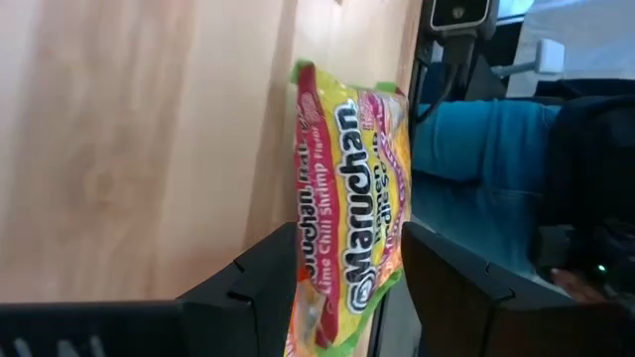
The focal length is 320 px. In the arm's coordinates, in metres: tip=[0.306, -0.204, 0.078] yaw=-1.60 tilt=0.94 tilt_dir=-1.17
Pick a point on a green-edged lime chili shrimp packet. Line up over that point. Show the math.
Green-edged lime chili shrimp packet: at (346, 198)
Where the gripper would land: (231, 221)
Error right in the picture ~ 0.025 m
Error up in the picture ~ 0.012 m
Picture right, in the arm's axes = (cos(yaw), sin(yaw)) = (cos(-1.60), sin(-1.60)) = (-0.029, -1.000)
Picture up, in the arm's axes = (-sin(yaw), cos(yaw)) = (1.000, -0.029)
Move = error right * picture right + error up * picture up = 0.025 * (-0.029, -1.000) + 0.012 * (1.000, -0.029) = (0.011, -0.025) m
New position = tip + move = (0.306, -0.204) + (0.011, -0.025) = (0.317, -0.229) m
Distance to move = sqrt(0.011**2 + (-0.025)**2) = 0.027 m
Already lined up (within 0.02 m)? 0.027 >= 0.02, so no
